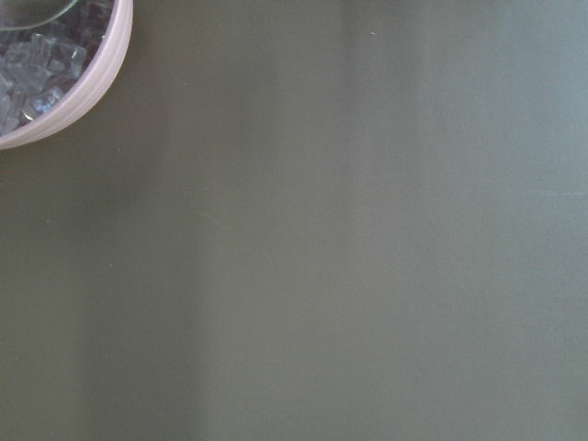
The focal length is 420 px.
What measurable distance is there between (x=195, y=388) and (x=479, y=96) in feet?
1.026

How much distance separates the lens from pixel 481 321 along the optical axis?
332 millimetres

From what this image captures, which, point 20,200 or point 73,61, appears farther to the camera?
point 20,200

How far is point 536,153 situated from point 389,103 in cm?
12.2

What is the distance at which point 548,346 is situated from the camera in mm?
335

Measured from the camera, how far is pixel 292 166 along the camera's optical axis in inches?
12.75

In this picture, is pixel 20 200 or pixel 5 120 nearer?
pixel 5 120

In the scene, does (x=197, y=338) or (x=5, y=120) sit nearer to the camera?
(x=5, y=120)

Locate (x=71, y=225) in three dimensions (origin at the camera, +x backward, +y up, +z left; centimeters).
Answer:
(-31.9, -0.5, 16.8)

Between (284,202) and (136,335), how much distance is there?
0.151m

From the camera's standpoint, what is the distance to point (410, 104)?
12.82 inches

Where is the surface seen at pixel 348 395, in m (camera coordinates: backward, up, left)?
(-0.330, -0.137, -0.042)

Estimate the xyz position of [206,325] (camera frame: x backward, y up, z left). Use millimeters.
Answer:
(-325, -82, 68)

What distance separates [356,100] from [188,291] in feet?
0.637

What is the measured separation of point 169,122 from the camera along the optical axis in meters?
0.320

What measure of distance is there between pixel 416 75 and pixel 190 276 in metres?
0.231

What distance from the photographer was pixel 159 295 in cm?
32.3

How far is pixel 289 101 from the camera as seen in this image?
0.322 m

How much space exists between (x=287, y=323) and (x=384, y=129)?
0.167m

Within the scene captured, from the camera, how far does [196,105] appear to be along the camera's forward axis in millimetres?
320

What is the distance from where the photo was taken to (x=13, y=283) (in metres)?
0.319
